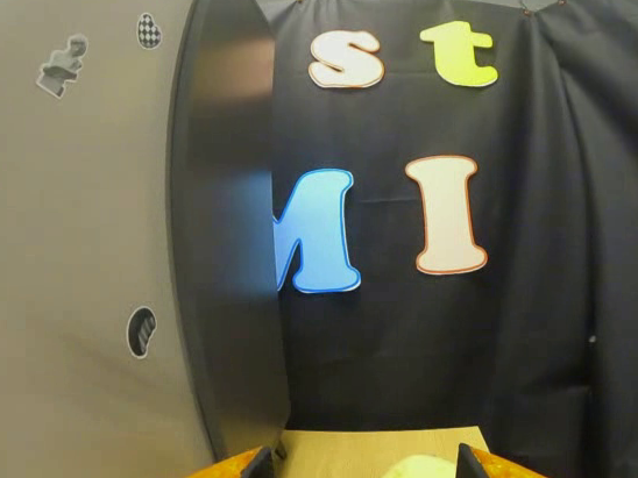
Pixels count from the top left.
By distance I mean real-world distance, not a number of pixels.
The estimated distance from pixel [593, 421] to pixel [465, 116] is 35 inches.
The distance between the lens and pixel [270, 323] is 23 inches.
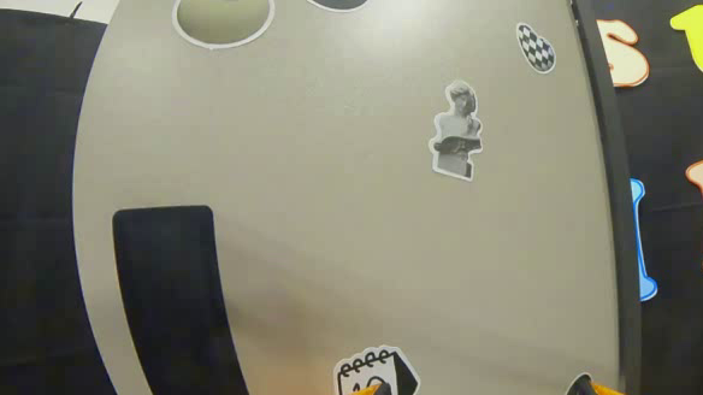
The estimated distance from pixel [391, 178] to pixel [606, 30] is 39 inches.
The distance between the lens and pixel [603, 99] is 11 inches.
